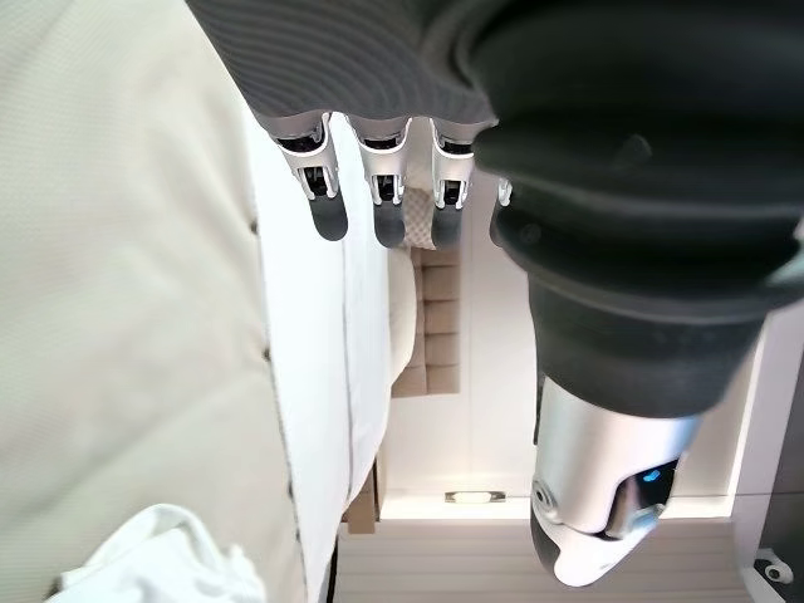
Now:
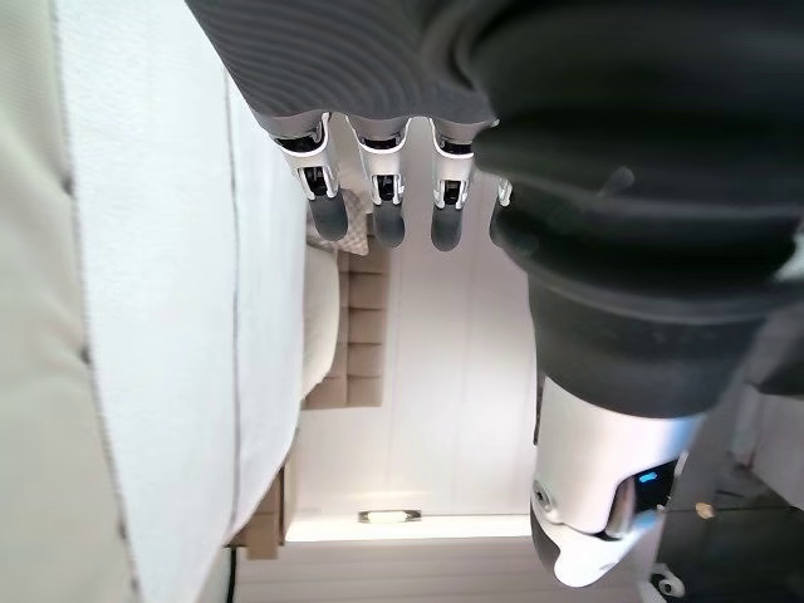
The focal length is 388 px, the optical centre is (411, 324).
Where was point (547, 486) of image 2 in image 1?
on the gripper
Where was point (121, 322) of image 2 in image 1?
[283, 328]
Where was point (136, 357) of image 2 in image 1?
[292, 355]
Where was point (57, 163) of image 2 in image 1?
[247, 212]
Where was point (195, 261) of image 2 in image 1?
[318, 274]
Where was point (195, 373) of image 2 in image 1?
[323, 366]
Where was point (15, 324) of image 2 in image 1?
[233, 335]
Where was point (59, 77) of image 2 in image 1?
[240, 147]
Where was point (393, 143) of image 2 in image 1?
on the gripper
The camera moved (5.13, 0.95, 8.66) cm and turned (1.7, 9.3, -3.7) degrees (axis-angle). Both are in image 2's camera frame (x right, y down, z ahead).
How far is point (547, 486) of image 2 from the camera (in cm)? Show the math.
In image 1: it moves with the camera, so can't triangulate
Depth ≈ 7.3 cm
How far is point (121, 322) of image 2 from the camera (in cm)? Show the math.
In image 1: (283, 328)
Lens distortion: small
Corrected for the turn = (283, 328) rotated by (-1.7, -9.3, 3.7) degrees = (208, 329)
Shift in x = 208 - 121 = 87 px
Pixels from centre = 208 - 411 = -203 px
Depth = (focal length · move right - pixels from centre · move ahead) / shift = (388 · 5.13 - (-203) · 8.66) / 87 = (1990.44 - (-1757.98)) / 87 = 3748.42 / 87 = 43.1 cm
